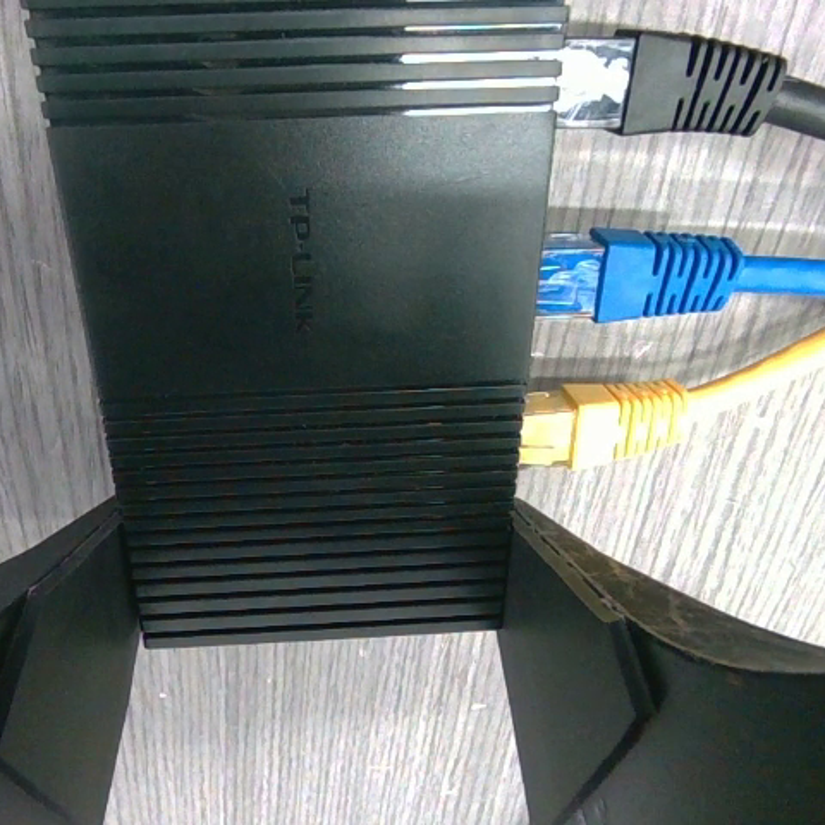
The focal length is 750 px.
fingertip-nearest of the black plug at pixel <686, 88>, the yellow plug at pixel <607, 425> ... The yellow plug.
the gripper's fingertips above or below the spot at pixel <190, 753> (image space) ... Above.
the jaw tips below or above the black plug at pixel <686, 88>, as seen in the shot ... Below.
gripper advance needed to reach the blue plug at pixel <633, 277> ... 0.8cm.
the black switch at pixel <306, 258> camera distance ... 10.0cm.
